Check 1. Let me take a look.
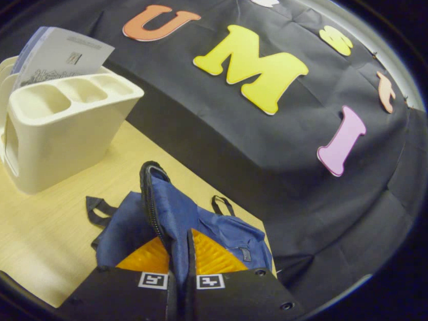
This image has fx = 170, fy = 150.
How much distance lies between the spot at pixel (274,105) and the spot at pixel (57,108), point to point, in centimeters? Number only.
60.5
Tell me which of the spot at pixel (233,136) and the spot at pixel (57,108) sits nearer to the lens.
spot at pixel (57,108)
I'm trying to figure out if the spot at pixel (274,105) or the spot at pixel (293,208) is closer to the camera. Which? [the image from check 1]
spot at pixel (274,105)
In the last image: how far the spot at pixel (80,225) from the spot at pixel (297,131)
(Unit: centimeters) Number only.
66.7
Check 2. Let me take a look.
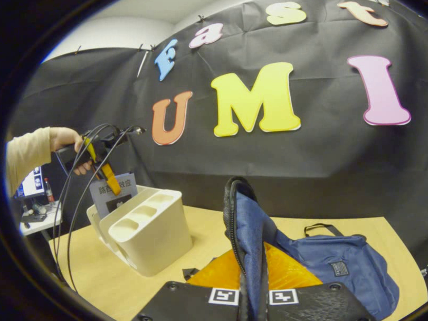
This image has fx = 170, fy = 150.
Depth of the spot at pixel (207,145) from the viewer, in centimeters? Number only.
74.9
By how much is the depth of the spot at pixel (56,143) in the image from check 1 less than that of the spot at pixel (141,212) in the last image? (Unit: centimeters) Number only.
28.1
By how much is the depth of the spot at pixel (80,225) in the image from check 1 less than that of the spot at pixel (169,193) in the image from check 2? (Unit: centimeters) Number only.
31.0
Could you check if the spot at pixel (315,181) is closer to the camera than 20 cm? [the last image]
no
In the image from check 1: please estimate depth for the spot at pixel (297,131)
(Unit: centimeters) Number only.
55.4
